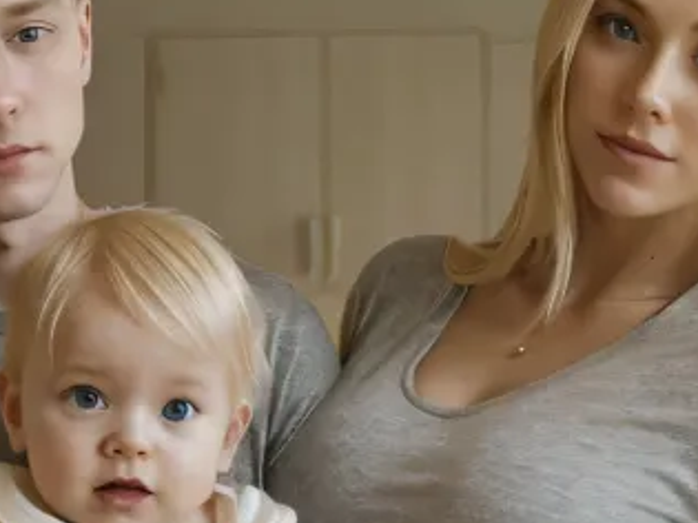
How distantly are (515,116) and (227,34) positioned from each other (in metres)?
0.79

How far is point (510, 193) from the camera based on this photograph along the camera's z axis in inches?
172

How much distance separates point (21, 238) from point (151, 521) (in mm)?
302

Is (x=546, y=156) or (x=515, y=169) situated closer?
(x=546, y=156)

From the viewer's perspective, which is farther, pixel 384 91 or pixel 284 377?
pixel 384 91

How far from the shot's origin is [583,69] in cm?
137

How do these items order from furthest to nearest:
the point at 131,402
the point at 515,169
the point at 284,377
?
1. the point at 515,169
2. the point at 284,377
3. the point at 131,402

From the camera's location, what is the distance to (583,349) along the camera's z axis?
1.41 metres

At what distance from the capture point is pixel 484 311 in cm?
151

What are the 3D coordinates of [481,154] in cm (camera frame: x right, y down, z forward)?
(34, -28, 438)

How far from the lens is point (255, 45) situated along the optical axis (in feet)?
14.6

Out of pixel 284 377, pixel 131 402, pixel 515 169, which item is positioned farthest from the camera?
pixel 515 169

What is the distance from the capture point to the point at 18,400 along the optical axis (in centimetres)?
128

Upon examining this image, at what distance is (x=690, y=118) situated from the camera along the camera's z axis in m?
1.34

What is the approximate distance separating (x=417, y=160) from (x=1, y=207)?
10.0 ft

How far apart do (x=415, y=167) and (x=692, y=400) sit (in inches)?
122

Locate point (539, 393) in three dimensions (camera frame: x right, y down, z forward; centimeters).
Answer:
(15, 11, 136)

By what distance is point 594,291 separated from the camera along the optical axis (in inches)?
57.4

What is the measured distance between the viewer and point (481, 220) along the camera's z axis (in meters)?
4.37

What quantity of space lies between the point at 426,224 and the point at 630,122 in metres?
3.02

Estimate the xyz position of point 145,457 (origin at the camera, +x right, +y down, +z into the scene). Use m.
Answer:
(-0.15, 0.14, 1.22)

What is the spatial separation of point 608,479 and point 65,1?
23.5 inches

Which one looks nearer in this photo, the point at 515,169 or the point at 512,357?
the point at 512,357
